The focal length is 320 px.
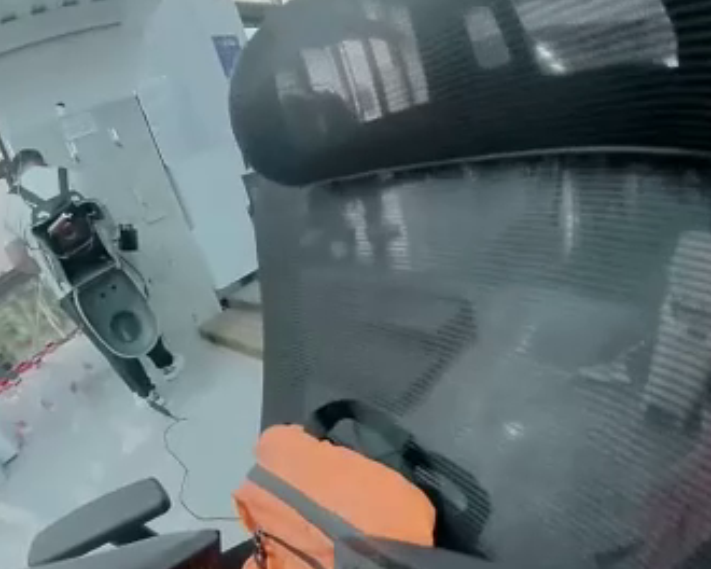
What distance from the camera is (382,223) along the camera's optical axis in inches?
11.13

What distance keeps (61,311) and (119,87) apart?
1.912m

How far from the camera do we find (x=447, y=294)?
24.1 cm

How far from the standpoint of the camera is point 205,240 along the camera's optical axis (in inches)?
95.63

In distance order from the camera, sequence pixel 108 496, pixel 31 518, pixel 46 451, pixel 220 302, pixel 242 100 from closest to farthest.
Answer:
1. pixel 242 100
2. pixel 108 496
3. pixel 31 518
4. pixel 46 451
5. pixel 220 302

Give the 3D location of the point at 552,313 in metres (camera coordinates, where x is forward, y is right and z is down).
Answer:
(0.189, 0.117, 0.012)

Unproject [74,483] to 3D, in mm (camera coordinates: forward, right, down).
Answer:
(1090, -1486, 1007)

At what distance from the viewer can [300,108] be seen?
0.270m

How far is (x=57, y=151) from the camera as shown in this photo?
5.182ft

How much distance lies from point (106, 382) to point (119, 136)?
183.6 centimetres

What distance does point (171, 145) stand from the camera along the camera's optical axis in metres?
2.273

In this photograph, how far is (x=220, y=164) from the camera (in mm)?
2534

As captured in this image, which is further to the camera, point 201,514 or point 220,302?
point 220,302

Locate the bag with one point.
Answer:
[322,548]

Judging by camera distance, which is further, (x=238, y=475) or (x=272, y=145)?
(x=238, y=475)

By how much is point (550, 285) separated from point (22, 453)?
2881mm

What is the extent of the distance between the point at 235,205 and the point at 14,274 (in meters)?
1.999

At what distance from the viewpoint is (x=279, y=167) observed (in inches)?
11.99
